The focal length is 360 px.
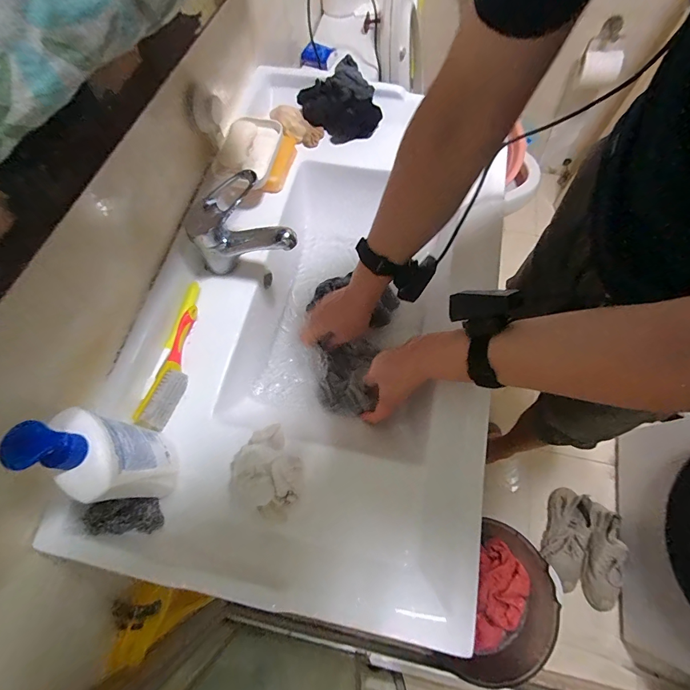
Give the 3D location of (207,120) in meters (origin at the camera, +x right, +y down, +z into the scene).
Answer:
(-0.201, -0.326, 0.526)

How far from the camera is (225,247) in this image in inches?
19.89

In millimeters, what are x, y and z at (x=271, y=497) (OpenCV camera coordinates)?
(-82, 169, 402)

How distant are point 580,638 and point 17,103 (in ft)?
5.22

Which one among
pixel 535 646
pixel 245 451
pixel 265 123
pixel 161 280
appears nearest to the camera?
pixel 245 451

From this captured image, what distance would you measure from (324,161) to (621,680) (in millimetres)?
1544

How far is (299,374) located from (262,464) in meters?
0.22

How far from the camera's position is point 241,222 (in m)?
0.61

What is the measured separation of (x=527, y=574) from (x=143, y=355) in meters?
1.18

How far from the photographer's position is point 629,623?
105.9 cm

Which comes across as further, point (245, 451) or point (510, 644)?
point (510, 644)

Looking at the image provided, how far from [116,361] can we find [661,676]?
1.71 meters

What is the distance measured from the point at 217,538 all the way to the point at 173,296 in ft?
1.08

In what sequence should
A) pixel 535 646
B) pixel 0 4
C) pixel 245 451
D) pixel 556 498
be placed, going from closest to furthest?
pixel 0 4 → pixel 245 451 → pixel 535 646 → pixel 556 498

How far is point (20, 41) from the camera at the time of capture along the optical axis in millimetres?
132

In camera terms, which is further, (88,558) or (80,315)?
(80,315)

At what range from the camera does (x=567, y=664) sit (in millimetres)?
1042

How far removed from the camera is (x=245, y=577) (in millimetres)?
377

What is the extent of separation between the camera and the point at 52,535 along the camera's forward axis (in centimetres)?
38.6

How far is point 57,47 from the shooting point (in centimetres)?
14.1

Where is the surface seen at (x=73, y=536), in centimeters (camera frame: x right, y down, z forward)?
(-29.3, 20.6, 39.0)

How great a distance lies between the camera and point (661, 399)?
273mm

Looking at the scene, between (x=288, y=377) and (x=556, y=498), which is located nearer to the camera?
(x=288, y=377)
